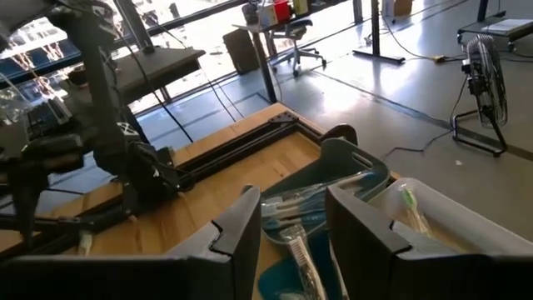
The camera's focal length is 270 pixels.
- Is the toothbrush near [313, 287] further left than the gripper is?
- no
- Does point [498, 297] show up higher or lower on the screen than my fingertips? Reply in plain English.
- In the shot, point [498, 297] appears lower than the fingertips.
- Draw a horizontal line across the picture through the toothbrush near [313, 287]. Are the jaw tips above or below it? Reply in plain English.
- The jaw tips appear above the toothbrush near [313, 287] in the picture.
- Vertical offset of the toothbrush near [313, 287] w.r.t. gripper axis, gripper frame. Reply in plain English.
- Target offset 187 mm down.
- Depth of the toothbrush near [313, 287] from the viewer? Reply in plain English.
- Maybe 291 mm.
